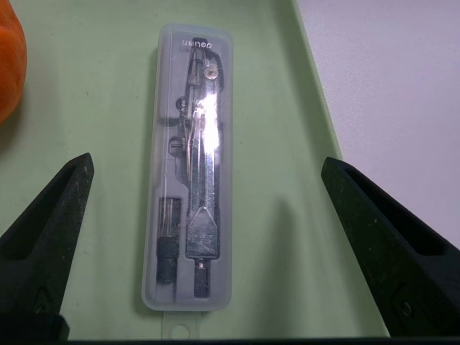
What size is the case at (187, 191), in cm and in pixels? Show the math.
Actual size ≈ 12.9 cm
Opposite edges: (186, 310), (189, 25)
Size in the image = √((189 − 186)² + (310 − 25)²) = 285 px
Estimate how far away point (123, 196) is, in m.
0.14
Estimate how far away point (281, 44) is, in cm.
16.8
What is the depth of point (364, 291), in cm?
14.6
